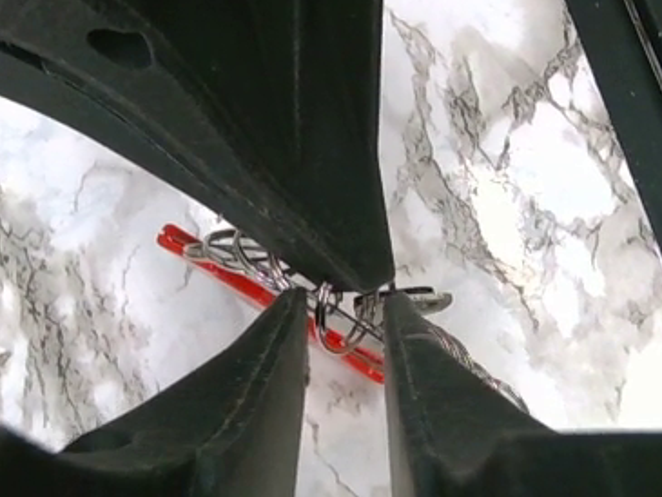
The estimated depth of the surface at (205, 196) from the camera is 14 centimeters.
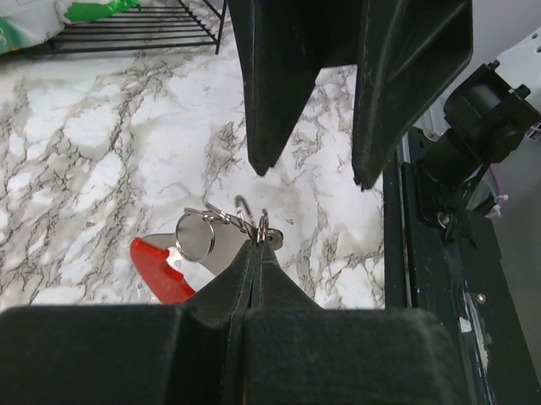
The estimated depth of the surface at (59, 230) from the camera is 26 centimeters.
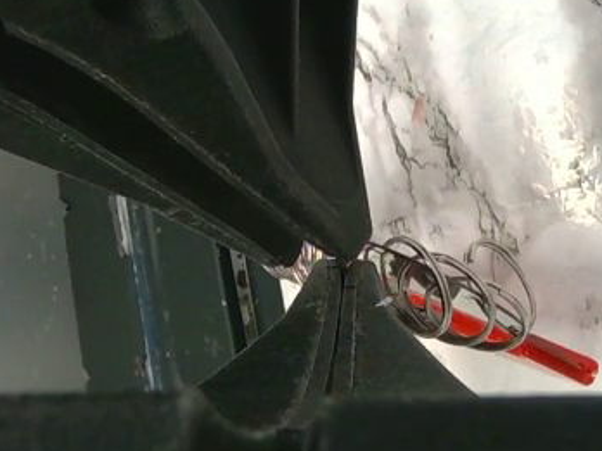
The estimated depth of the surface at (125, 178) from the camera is 11 centimeters.
